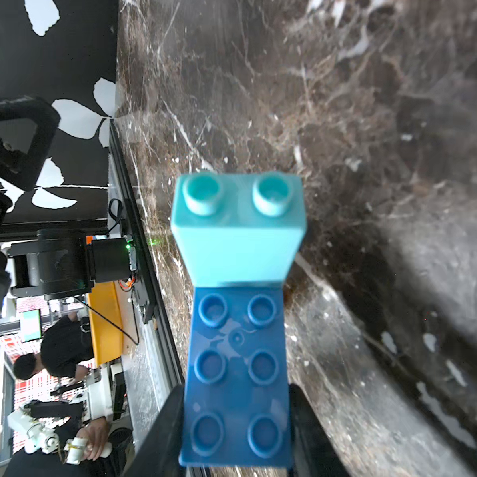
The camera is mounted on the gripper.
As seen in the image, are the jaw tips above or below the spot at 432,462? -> The jaw tips appear above the spot at 432,462 in the image.
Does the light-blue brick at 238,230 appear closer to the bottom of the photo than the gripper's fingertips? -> No.
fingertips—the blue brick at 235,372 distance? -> My estimate: 2.0 centimeters.
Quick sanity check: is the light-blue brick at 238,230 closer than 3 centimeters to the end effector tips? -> no
